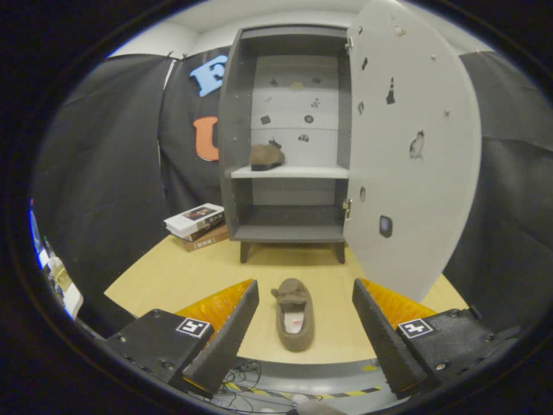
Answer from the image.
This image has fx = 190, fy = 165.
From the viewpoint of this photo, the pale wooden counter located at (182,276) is 52 centimetres away.
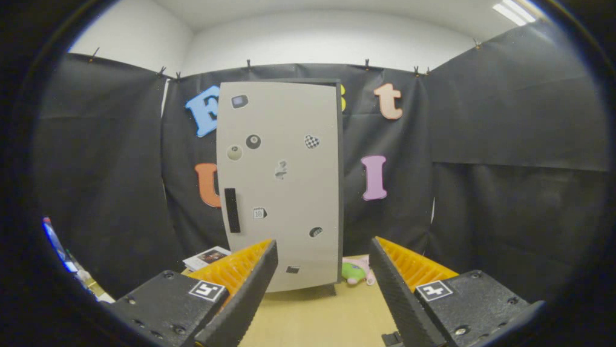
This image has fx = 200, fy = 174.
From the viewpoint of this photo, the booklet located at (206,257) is 81 centimetres away.
